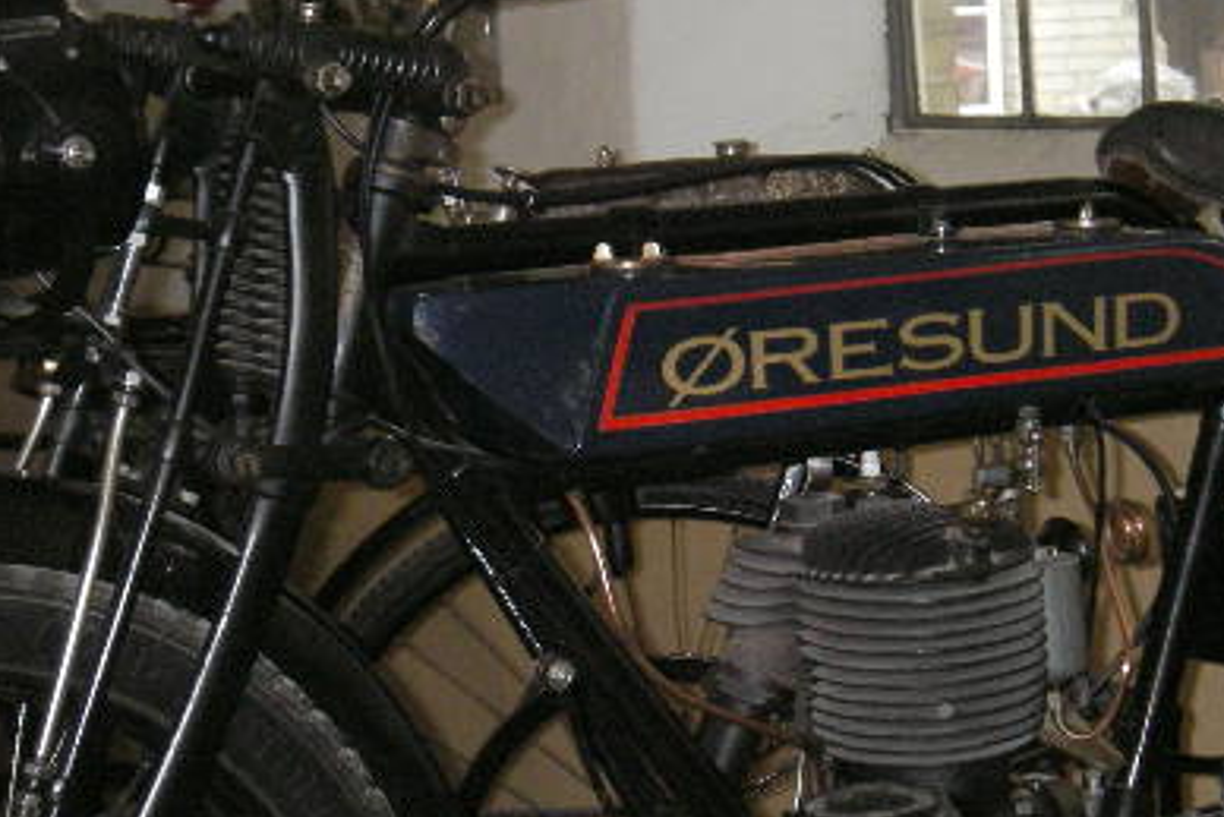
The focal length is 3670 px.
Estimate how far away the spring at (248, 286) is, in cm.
171.5
